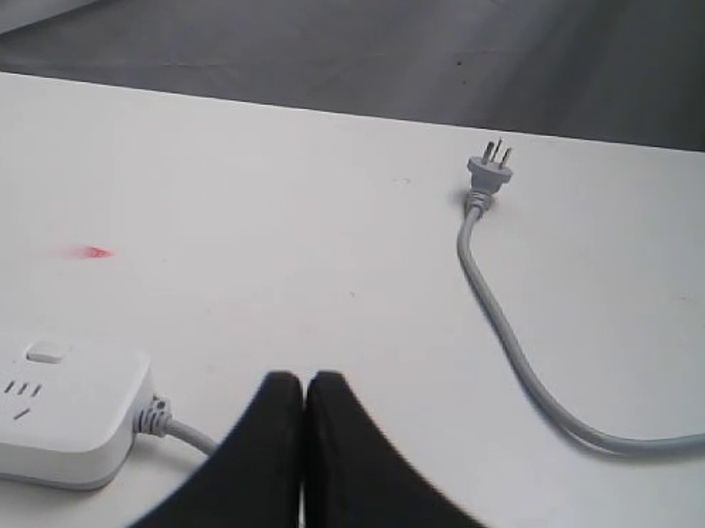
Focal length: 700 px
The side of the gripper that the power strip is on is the left.
